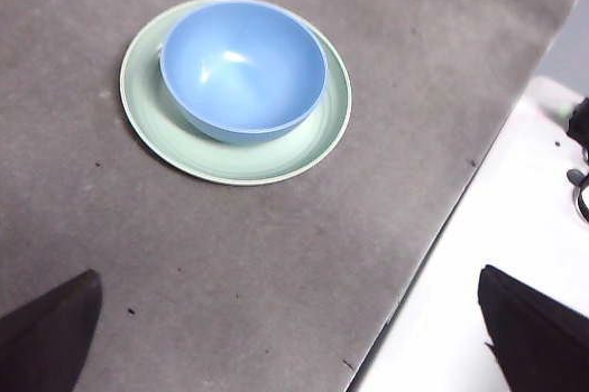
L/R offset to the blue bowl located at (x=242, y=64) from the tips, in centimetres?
left 4.7 cm

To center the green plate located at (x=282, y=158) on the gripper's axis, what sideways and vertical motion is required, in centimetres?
left 1.0 cm; down 8.0 cm

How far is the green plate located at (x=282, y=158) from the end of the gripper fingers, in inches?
12.3 in

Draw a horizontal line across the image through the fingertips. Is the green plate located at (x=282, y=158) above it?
yes

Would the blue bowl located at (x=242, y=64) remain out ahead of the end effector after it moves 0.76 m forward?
no

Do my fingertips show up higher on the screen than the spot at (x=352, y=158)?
no

